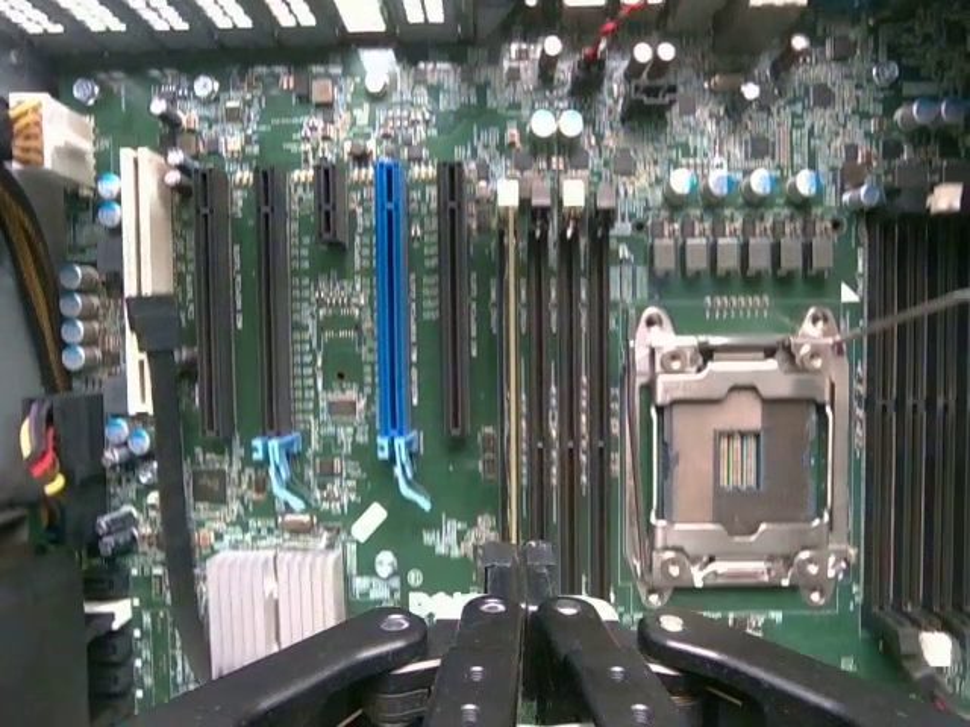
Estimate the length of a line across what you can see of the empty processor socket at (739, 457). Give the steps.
Actual size ≈ 8.3 cm
Edges: (739, 338), (739, 585)
Apparent size = 585 - 338 = 247 px
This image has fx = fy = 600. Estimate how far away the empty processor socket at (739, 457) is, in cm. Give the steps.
Distance = focal length · actual size / apparent size = 600 · 8.3 / 247 = 20.2 cm
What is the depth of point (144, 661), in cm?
21.0
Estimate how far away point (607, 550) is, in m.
0.202
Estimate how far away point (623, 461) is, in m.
0.202
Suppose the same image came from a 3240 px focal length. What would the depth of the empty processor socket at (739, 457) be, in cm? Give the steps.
Distance = focal length · actual size / apparent size = 3240 · 8.3 / 247 = 108.9 cm
